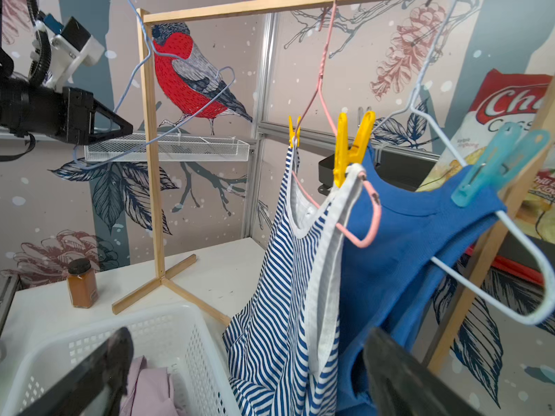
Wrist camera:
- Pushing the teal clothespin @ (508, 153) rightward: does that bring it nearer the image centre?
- No
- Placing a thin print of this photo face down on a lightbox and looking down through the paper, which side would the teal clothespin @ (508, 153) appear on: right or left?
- Left
